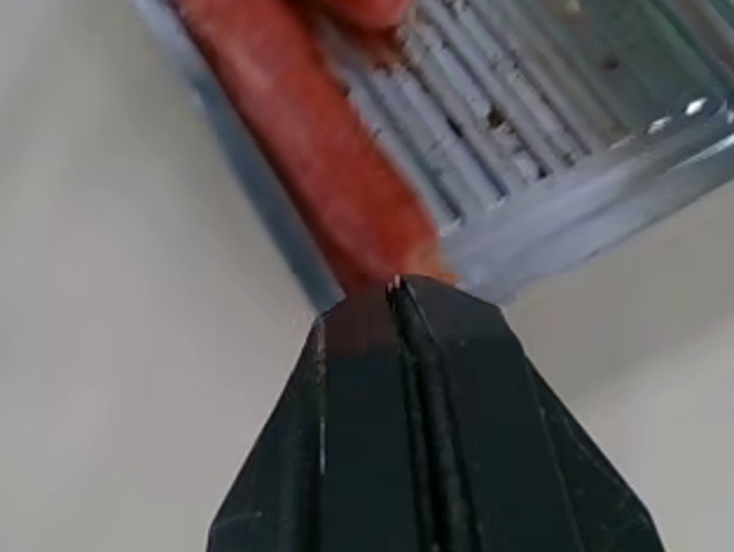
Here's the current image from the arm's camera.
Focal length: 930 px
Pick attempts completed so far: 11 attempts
[request] Quick one: depth of the tray at pixel (601, 97)? (in inches) Just the number.
[reply] 8.9
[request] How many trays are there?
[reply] There is one tray.
[request] How far is the surface at (169, 356) from the surface at (499, 475)? (in inches) Just the number.
[reply] 6.2
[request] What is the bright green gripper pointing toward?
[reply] The gripper is black, not green; it points toward the tray's corner.
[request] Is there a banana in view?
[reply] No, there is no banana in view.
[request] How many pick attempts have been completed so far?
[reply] 11 attempts have been completed so far.
